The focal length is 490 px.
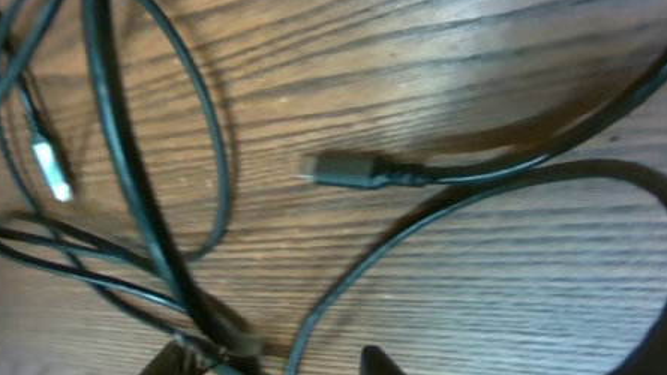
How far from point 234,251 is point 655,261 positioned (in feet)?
0.454

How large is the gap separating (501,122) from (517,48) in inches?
0.79

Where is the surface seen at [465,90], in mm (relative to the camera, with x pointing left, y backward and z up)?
(-37, -144, 28)

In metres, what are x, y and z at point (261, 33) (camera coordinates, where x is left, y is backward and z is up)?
(0.024, -0.162, 0.052)

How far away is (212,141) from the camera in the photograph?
181mm

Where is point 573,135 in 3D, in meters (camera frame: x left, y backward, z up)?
(-0.063, -0.135, 0.014)

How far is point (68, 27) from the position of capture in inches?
7.69

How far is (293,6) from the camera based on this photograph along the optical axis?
0.510ft

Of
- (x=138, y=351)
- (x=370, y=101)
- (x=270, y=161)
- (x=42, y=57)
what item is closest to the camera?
(x=370, y=101)

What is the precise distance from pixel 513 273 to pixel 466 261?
0.045 ft

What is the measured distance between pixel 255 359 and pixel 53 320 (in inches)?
5.52

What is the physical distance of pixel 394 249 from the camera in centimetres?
16.7

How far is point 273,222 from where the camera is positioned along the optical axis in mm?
183

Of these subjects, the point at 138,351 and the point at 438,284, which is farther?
the point at 138,351

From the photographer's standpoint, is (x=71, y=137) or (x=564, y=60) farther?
(x=71, y=137)

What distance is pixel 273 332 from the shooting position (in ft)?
0.656

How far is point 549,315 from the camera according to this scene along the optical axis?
15.4 cm

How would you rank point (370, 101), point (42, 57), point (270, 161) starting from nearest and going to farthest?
1. point (370, 101)
2. point (270, 161)
3. point (42, 57)

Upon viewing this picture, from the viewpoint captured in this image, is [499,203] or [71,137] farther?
[71,137]

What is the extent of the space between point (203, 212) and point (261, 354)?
0.218 ft

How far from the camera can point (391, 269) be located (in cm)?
17.0

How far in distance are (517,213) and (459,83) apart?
0.042 metres

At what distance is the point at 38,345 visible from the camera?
11.02 inches
